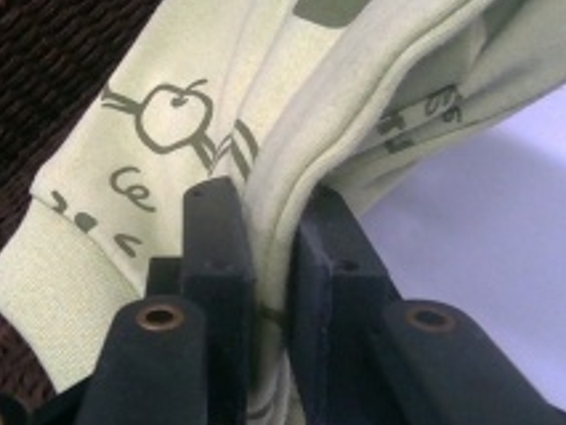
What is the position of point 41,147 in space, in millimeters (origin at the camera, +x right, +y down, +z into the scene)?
(-208, -56, 473)

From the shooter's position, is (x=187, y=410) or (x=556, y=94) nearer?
(x=187, y=410)

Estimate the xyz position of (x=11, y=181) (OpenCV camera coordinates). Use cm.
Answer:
(-23.0, -2.6, 46.4)

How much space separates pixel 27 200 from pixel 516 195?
0.35 metres

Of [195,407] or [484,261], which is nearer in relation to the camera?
[195,407]

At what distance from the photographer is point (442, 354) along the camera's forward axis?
0.07 metres

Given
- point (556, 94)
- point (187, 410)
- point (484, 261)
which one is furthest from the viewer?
point (556, 94)

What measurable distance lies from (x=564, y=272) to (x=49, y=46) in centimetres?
38.0

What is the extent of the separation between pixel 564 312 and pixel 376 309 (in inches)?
8.99

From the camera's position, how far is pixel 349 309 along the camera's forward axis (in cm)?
7.7

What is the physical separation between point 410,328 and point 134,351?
0.106ft

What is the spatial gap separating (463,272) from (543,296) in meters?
0.04

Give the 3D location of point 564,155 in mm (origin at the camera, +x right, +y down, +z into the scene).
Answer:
(138, -29, 306)

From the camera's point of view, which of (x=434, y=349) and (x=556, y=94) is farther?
(x=556, y=94)

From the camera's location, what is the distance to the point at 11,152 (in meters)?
0.46

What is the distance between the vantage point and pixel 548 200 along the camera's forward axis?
11.75 inches

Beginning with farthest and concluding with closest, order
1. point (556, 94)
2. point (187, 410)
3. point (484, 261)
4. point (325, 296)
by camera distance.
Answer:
point (556, 94) > point (484, 261) > point (325, 296) > point (187, 410)

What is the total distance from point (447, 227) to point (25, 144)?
34.8cm

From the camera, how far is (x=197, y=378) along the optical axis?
0.06m

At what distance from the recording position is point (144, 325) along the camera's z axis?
0.07 m

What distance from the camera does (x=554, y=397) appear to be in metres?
0.26

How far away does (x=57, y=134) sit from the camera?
0.47 metres

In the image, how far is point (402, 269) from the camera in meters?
0.31
